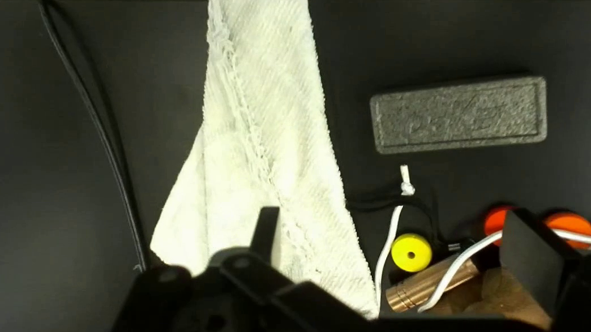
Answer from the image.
depth to the yellow disc located at (412, 253) (cm) ... 38.3
pixel (405, 27) z-depth (cm) ... 32.9
closer: pixel (24, 138) or the white towel located at (267, 127) ... white towel located at (267, 127)
the copper-coloured tube located at (432, 285) depth estimate (cm) ... 37.5
more distant of pixel (33, 147) / pixel (439, 79) ... pixel (33, 147)
camera-to-pixel (285, 166) distance (cm) ... 37.7
camera proximity pixel (129, 218) vs pixel (158, 60) ... pixel (158, 60)
line length the copper-coloured tube located at (432, 285) to the yellow disc located at (412, 253) (cm) ... 3.3
